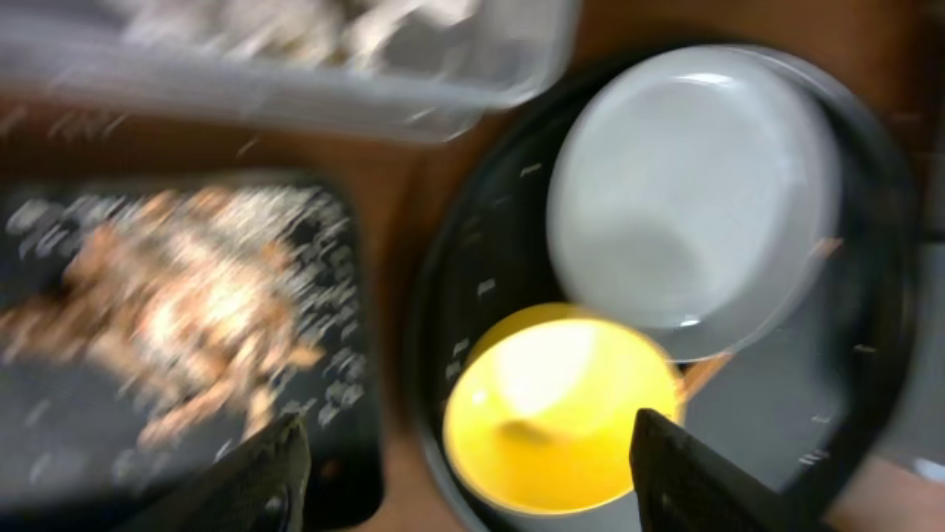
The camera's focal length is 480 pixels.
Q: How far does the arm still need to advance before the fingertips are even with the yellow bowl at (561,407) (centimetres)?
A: 15.7 centimetres.
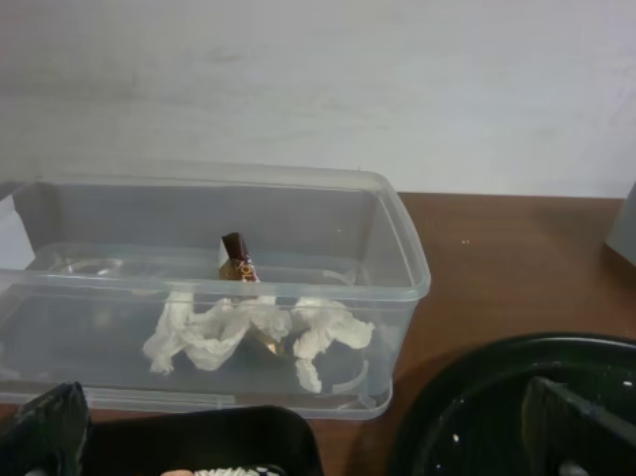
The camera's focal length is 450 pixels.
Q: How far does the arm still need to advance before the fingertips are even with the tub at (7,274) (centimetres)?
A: 13.8 centimetres.
